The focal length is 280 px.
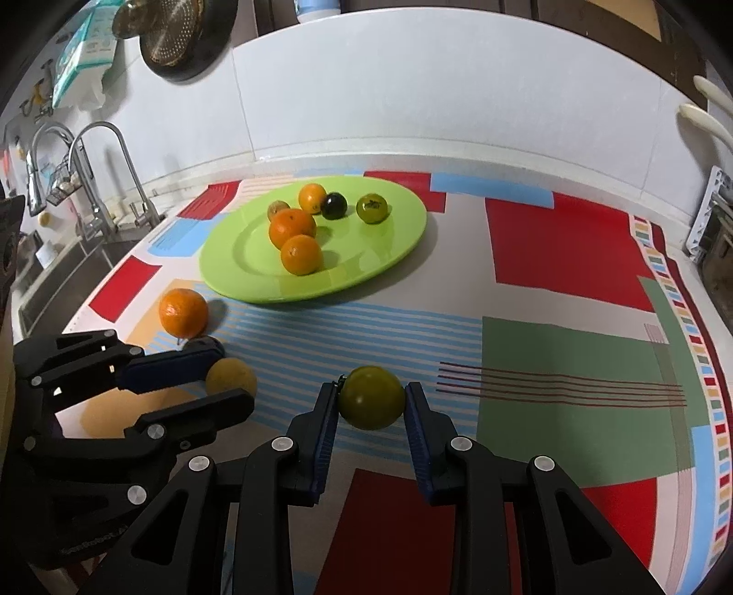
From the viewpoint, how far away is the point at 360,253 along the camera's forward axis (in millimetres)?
220

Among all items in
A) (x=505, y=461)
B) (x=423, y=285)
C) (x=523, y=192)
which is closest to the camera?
(x=505, y=461)

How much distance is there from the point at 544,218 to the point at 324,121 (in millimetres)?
301

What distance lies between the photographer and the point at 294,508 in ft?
0.35

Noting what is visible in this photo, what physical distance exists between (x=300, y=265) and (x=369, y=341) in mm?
74

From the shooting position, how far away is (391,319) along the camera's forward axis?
0.601ft

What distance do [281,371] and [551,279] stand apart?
0.21 m

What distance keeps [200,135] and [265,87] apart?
16.4cm

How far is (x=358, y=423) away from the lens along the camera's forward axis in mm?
108

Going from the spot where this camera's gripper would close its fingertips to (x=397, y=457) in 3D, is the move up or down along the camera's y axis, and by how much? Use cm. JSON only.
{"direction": "down", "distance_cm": 3.2}

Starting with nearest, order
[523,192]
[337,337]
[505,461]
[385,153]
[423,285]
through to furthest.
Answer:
[505,461]
[337,337]
[423,285]
[523,192]
[385,153]

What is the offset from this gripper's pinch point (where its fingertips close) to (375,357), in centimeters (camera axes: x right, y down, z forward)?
(0.2, -1.1, 3.5)

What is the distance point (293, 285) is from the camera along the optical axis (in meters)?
0.19

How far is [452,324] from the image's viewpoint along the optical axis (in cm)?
17.6

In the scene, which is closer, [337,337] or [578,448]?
[578,448]

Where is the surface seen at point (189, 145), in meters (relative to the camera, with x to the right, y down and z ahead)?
(-0.328, -0.307, 0.363)

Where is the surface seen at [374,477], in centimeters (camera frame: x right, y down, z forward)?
(0.2, 7.7, 11.7)

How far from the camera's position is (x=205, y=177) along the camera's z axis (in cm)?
39.6

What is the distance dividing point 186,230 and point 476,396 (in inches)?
15.74

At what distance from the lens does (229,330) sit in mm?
187

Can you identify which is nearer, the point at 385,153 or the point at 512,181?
the point at 512,181

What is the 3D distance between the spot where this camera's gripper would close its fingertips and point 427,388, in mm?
35

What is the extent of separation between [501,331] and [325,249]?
0.513ft

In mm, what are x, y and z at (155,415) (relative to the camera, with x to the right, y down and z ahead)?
(-81, 38, 78)

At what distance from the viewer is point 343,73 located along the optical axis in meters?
0.25

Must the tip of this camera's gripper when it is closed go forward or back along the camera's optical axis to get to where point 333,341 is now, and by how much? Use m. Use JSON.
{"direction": "forward", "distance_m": 0.045}

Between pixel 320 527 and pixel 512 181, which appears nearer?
pixel 320 527
